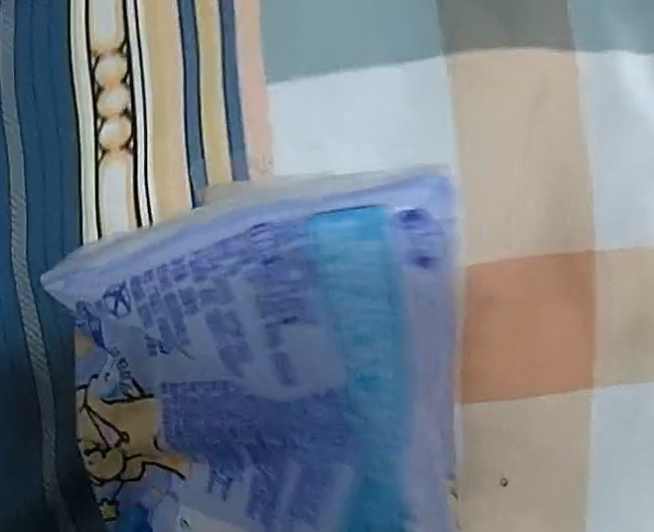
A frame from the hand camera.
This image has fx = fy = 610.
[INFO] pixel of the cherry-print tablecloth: can't see any cherry-print tablecloth
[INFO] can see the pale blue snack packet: yes
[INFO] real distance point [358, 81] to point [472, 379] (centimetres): 7.1
